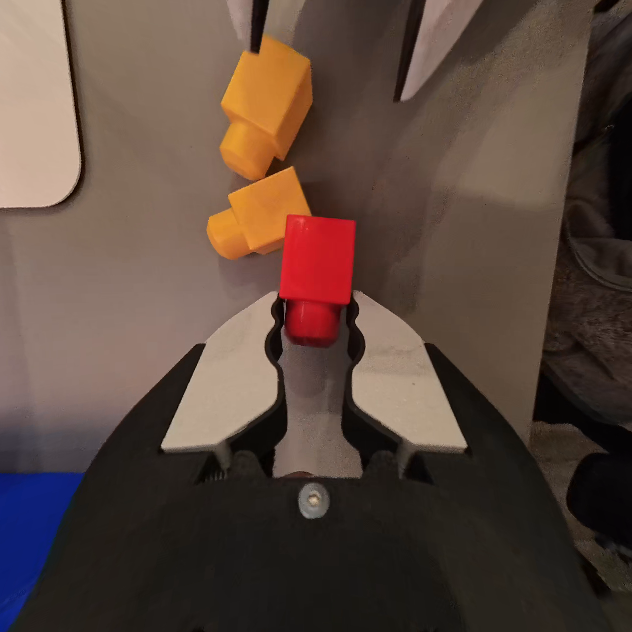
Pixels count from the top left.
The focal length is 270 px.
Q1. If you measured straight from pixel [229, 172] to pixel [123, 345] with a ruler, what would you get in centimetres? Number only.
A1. 13.7

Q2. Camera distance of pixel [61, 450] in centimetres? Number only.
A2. 19.8

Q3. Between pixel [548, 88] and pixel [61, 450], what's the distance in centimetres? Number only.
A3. 40.3

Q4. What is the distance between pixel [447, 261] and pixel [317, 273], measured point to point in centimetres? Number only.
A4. 10.2

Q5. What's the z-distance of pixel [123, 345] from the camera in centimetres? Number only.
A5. 18.4

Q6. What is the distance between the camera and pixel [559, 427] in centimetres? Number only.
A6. 102.6

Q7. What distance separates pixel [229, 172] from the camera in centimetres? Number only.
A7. 16.6

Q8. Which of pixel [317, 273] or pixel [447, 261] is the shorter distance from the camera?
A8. pixel [317, 273]

